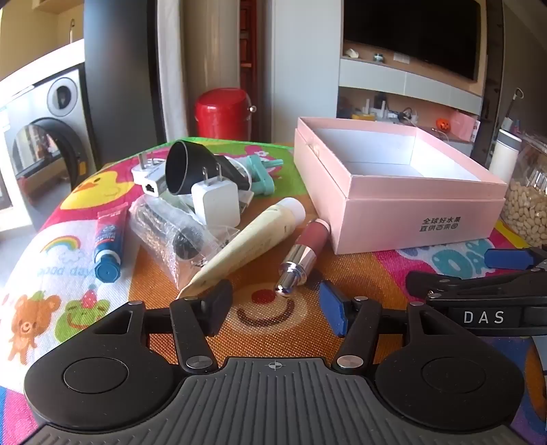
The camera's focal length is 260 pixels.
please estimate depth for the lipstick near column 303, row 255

About 173 millimetres

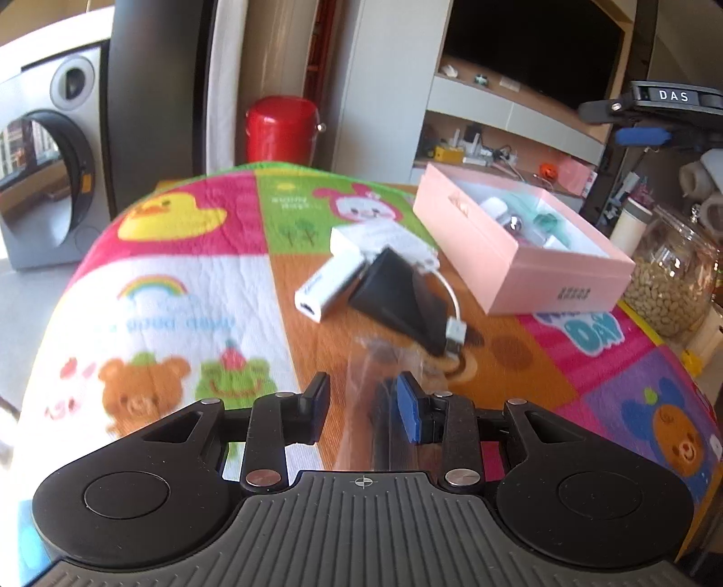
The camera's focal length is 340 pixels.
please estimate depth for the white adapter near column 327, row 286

About 228 millimetres

